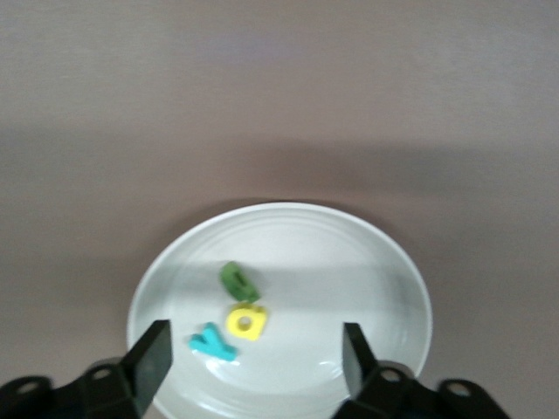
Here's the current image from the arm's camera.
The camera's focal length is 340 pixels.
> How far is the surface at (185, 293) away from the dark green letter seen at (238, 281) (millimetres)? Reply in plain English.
Straight line: 37 mm.
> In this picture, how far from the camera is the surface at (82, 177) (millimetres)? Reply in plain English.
About 207 mm from the camera.
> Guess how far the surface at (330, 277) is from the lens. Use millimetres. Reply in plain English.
Maybe 231 mm.
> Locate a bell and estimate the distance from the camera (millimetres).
I can't spot any bell.
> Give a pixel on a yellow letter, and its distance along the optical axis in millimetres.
(246, 321), 239 mm
